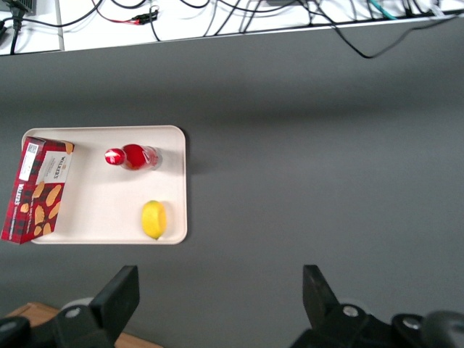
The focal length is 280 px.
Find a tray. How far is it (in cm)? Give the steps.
Position in the image: (101, 188)
Endpoints: (103, 127), (106, 242)
Size in pixels = √((106 - 103)² + (242 - 127)²) = 115 px
Actual size ≈ 27.0 cm
Distance from the camera = focal length × actual size / size in pixels = 280 × 27.0 / 115 = 65.7 cm
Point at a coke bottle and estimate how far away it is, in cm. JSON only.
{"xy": [132, 157], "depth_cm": 49.6}
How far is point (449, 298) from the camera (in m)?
0.627
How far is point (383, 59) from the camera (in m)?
0.621
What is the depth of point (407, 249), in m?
0.627
